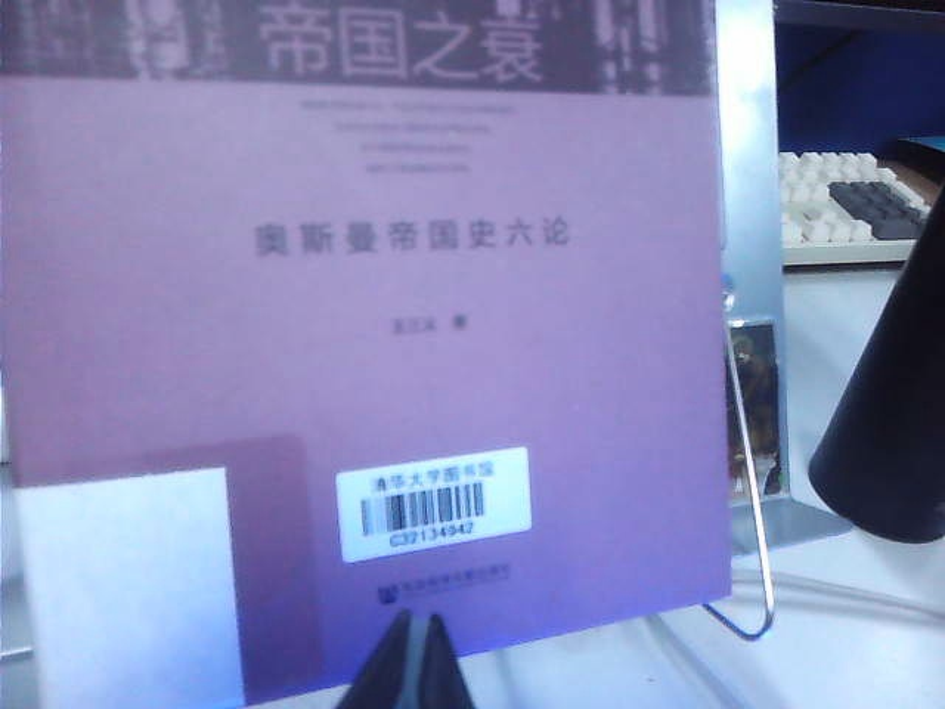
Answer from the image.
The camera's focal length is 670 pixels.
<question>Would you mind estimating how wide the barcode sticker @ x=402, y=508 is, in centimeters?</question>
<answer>1.9 centimeters.</answer>
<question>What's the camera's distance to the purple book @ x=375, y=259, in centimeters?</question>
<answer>13.2 centimeters.</answer>
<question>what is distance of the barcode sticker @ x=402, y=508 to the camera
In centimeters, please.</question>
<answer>13.9 centimeters.</answer>
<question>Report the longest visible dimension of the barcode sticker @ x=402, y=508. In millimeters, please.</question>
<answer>42 millimeters.</answer>
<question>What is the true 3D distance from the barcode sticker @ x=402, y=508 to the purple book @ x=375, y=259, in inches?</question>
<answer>2.0 inches.</answer>
